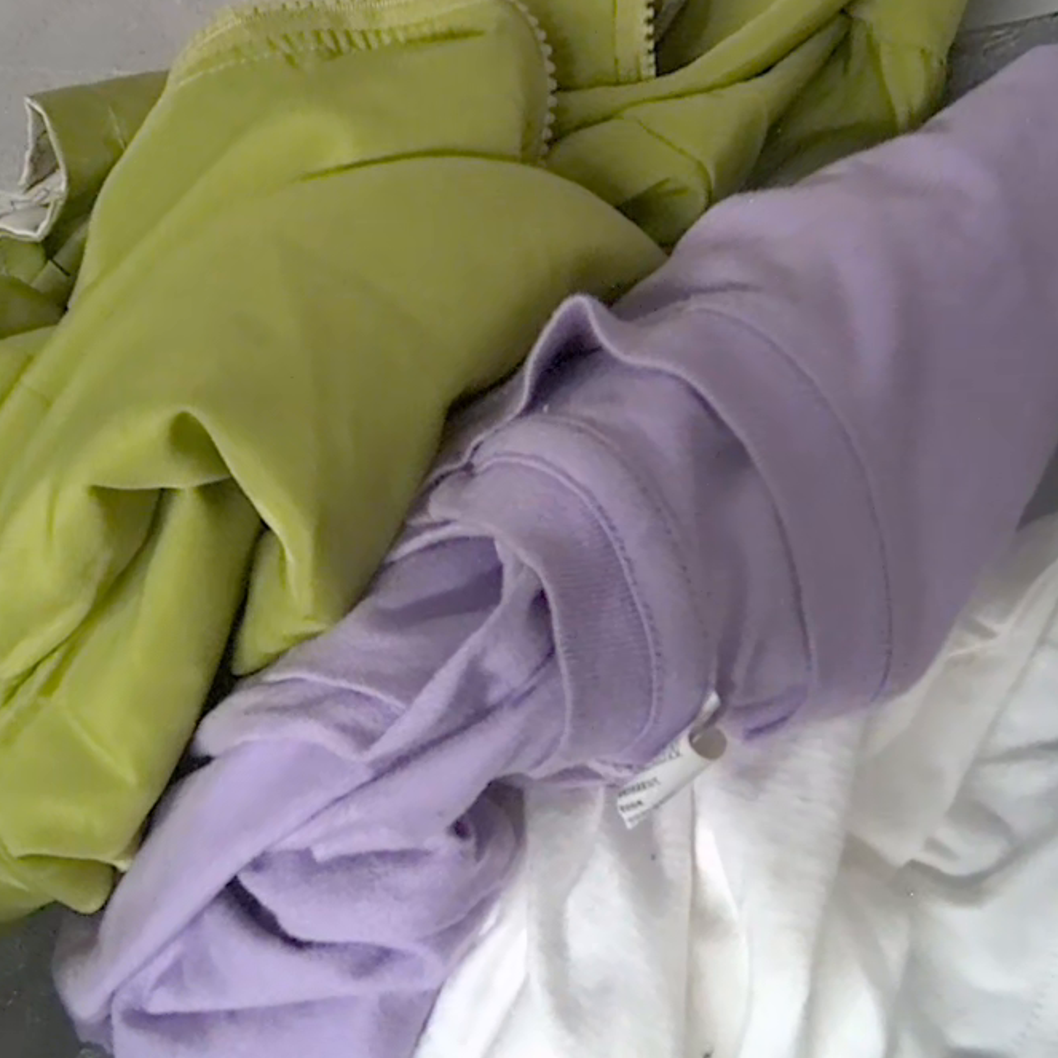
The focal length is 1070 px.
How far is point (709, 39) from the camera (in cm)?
29.6
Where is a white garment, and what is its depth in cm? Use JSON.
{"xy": [776, 1001], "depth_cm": 20.7}
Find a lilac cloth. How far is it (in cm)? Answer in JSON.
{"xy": [733, 495], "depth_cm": 19.2}
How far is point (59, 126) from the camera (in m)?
0.278
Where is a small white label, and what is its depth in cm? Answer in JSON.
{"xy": [701, 741], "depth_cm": 18.8}
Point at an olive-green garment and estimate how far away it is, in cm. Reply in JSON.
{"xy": [53, 516], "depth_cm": 21.1}
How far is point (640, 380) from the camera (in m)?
0.202
